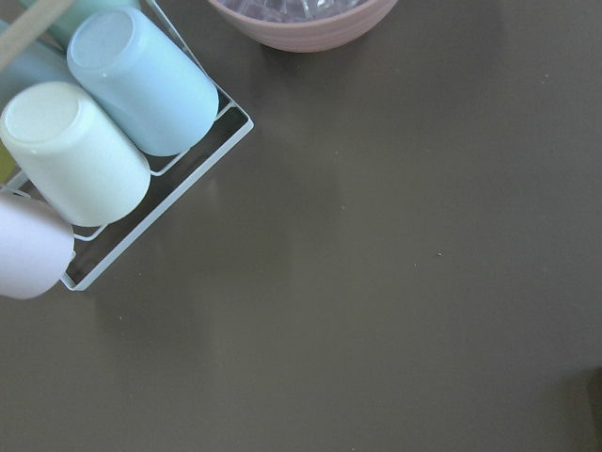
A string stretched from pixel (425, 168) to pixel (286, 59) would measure 16.7 centimetres.
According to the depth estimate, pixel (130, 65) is 26.4 centimetres from the camera.
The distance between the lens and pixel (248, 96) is 41.6 centimetres.
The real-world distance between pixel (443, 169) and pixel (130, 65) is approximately 25.9 centimetres.
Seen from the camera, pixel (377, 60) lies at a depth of 40.4 centimetres.
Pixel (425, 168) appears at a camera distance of 38.2 centimetres.
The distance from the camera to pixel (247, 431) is 36.5 centimetres.
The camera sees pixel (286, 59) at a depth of 41.7 centimetres.
